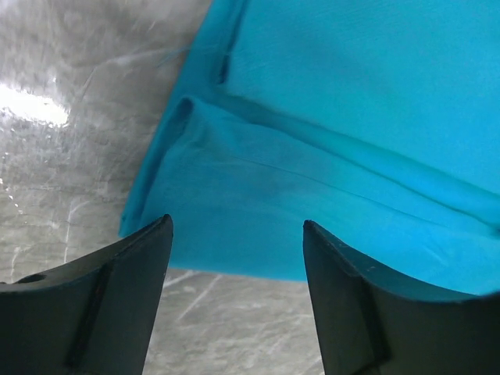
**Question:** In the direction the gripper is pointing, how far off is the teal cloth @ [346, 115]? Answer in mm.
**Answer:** 58 mm

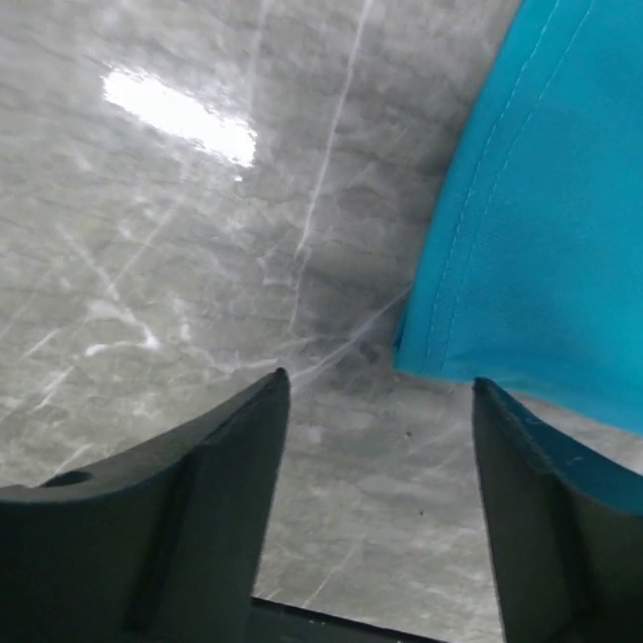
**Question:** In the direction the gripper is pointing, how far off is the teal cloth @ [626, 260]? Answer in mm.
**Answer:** 36 mm

